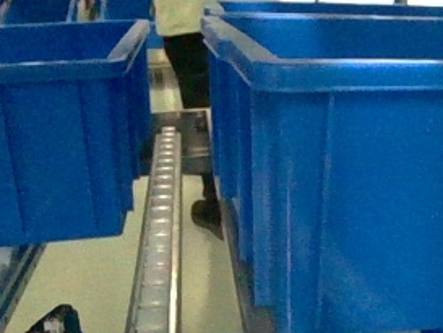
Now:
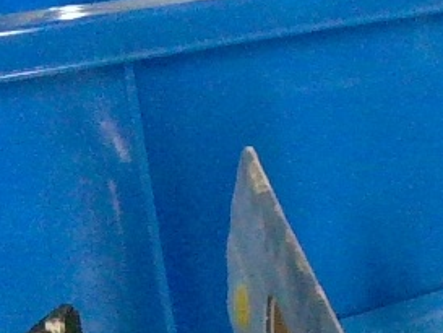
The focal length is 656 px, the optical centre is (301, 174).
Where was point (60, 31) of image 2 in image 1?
out of view
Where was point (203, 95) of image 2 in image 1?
out of view
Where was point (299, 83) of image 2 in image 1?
out of view
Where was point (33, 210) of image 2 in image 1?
[429, 171]
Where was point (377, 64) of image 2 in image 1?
out of view
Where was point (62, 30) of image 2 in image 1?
out of view
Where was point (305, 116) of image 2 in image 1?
out of view
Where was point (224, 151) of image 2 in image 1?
out of view
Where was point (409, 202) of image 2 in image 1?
out of view
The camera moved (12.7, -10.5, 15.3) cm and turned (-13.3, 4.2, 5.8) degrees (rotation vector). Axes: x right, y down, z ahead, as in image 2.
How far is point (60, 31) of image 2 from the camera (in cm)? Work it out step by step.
Same point in image 1: out of view, so can't triangulate
Estimated depth ~ 17.9 cm
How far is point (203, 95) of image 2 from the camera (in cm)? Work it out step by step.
Same point in image 1: out of view, so can't triangulate
Estimated depth ~ 21.0 cm
